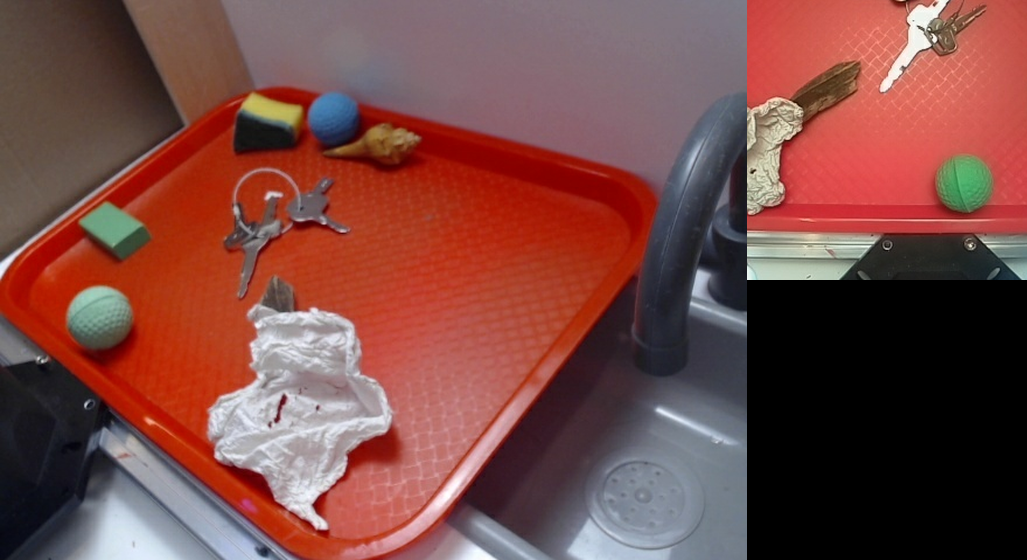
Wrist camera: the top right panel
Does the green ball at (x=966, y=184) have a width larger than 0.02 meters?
Yes.
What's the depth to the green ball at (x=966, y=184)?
Close to 10.1 inches.
